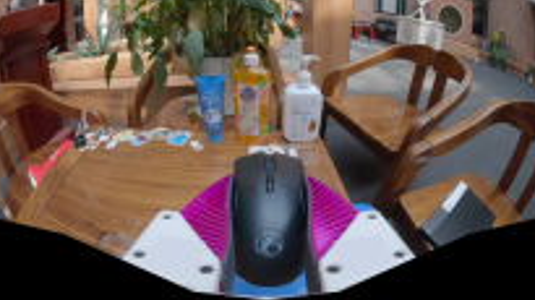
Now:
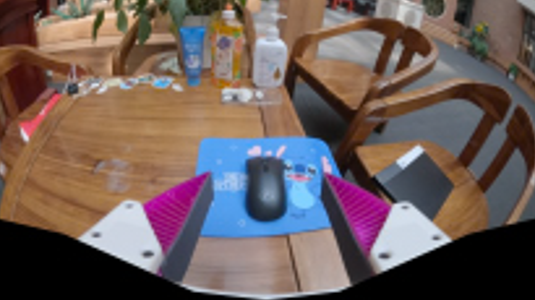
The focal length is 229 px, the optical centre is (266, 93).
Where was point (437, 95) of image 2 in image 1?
[478, 124]
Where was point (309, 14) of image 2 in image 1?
[335, 48]
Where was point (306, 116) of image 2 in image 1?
[340, 158]
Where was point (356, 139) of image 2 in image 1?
[400, 186]
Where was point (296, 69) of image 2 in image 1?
[327, 109]
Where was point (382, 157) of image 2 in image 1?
[427, 203]
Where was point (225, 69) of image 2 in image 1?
[251, 123]
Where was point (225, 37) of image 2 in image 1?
[249, 87]
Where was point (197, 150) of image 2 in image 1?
hidden
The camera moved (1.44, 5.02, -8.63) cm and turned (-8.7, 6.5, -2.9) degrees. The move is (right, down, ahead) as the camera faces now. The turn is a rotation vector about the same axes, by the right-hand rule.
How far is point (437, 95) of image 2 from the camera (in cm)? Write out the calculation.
Match in image 1: (478, 124)
Lens distortion: too large to triangulate
Depth ≈ 66.6 cm
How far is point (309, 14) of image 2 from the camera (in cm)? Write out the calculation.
Match in image 1: (335, 48)
Lens distortion: small
With the camera's turn undone = (335, 48) rotated by (8.7, -6.5, 2.9) degrees = (313, 15)
Parallax in x = 313 − 309 = 4 px, too small to triangulate
Depth ≈ 162.7 cm
